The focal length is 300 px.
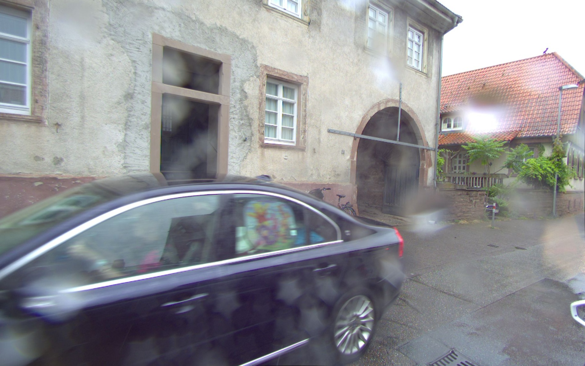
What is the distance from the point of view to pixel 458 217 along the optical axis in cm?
1206

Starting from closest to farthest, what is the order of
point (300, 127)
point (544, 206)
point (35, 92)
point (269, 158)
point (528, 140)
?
point (35, 92) → point (269, 158) → point (300, 127) → point (544, 206) → point (528, 140)

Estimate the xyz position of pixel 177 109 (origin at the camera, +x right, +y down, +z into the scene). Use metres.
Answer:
(-2.87, -1.78, 7.33)

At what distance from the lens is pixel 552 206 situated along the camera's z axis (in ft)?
52.0

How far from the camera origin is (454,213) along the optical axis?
11.9 metres

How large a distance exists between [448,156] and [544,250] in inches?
511

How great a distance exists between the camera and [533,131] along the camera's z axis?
1673 centimetres

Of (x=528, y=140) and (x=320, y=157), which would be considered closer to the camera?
(x=320, y=157)

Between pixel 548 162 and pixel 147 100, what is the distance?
18155mm

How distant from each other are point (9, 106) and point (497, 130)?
70.7 feet

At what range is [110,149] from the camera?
4.96 metres

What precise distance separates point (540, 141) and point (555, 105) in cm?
236

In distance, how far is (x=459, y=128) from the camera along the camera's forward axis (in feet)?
66.4

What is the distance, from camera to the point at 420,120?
416 inches

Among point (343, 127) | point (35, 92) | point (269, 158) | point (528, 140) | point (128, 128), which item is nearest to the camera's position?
point (35, 92)

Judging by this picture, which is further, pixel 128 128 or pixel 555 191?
pixel 555 191

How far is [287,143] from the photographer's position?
288 inches

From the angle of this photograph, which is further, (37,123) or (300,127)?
(300,127)

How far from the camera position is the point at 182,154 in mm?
7412

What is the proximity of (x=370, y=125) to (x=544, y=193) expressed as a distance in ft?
33.7

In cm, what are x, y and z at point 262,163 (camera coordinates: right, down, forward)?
(-72, -45, 669)

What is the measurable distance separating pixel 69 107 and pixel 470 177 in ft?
68.1

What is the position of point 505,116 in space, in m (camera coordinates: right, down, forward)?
(13.07, -4.07, 18.60)
